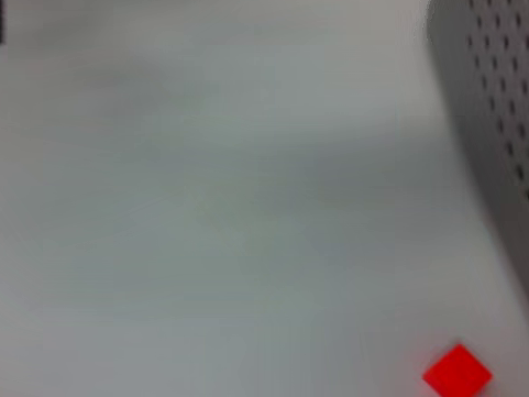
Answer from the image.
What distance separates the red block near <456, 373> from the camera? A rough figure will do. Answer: 0.23 metres, roughly.
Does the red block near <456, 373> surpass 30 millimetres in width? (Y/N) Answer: N
